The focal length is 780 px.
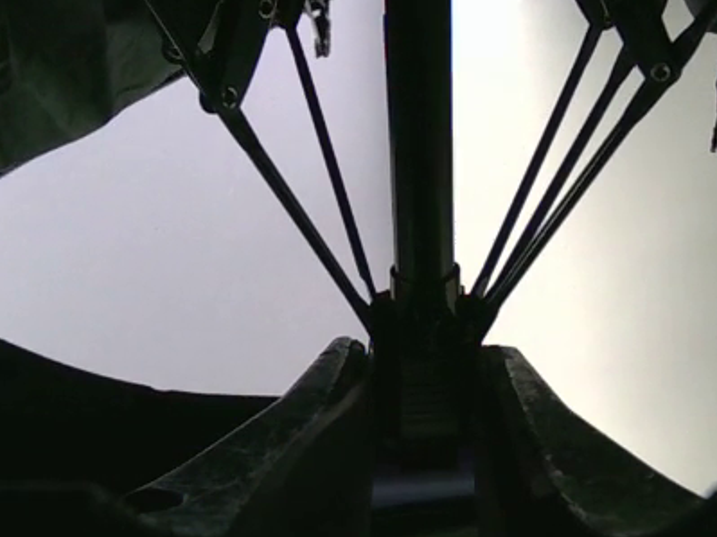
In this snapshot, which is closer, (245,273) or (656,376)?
(656,376)

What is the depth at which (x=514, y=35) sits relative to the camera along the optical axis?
500 millimetres

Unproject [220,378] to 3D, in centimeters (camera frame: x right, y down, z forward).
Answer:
(-11.6, 9.3, 67.8)

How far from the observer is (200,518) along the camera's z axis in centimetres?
6.9

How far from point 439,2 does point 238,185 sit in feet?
1.988

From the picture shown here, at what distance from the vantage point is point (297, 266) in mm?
709

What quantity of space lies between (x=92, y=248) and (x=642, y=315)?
0.468 m

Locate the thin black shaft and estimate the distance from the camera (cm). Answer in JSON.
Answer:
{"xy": [416, 58], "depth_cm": 11.7}

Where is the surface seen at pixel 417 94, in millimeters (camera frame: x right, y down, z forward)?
(9, -27, 119)

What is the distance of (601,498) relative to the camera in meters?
0.075

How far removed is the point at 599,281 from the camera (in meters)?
0.410

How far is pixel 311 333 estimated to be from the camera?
0.703 metres

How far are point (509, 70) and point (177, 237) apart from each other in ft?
1.077

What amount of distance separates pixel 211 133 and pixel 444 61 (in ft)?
2.015

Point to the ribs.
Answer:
(302,185)

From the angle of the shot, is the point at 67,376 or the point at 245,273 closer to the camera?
the point at 67,376

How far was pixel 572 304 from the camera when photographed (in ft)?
1.442

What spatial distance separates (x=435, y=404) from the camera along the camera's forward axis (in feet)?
0.457

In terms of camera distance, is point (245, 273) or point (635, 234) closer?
point (635, 234)
